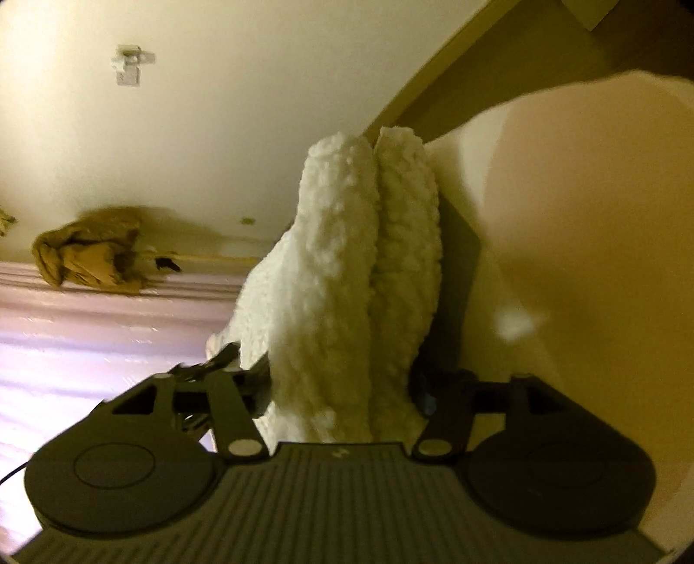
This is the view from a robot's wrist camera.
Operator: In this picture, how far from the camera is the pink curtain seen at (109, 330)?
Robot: The camera is 1607 millimeters from the pink curtain seen at (109, 330).
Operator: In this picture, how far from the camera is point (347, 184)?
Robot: The camera is 108 millimeters from point (347, 184).
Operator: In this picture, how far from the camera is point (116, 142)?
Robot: The camera is 1039 millimeters from point (116, 142).
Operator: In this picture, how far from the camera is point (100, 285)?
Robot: The camera is 1448 millimeters from point (100, 285).
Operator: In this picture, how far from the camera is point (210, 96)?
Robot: The camera is 960 millimeters from point (210, 96).
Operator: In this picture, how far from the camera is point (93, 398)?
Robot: The camera is 1436 millimeters from point (93, 398).
